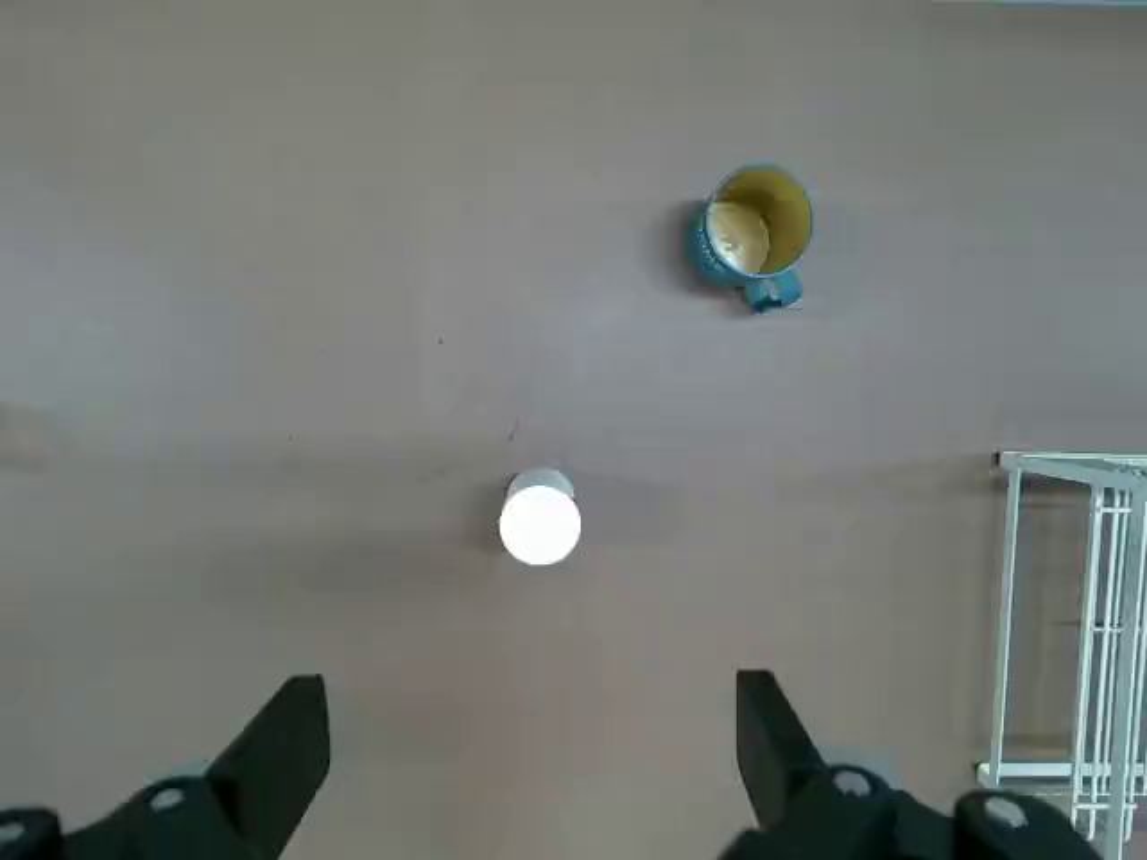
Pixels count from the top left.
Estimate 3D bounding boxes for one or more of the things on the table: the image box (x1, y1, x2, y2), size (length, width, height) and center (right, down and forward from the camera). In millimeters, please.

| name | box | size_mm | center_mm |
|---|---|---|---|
| white cylindrical bottle | [500, 468, 581, 566] | [58, 54, 119] | [-24, 60, 547] |
| blue mug | [688, 165, 812, 314] | [99, 92, 72] | [145, -154, 560] |

